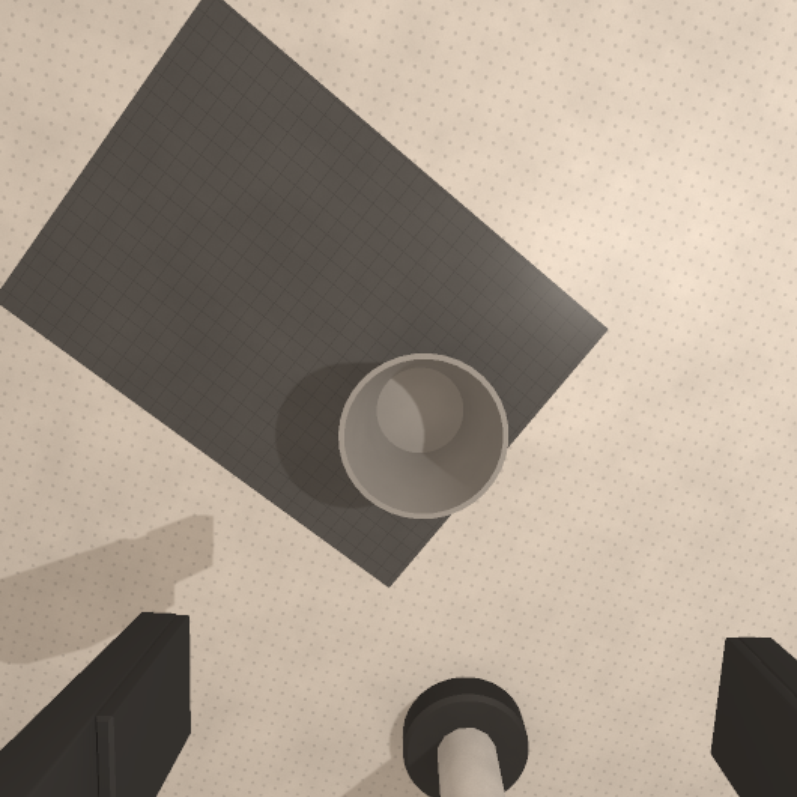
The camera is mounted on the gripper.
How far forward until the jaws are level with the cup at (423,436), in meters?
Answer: Looks like 0.264 meters.
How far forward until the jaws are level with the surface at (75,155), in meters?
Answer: Looks like 0.259 meters.
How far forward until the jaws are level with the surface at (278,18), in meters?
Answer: Looks like 0.260 meters.
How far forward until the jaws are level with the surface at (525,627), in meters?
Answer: Looks like 0.274 meters.
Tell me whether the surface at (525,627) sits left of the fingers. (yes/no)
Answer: No.
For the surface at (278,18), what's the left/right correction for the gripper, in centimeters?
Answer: Approximately 9.0 centimeters to the left.
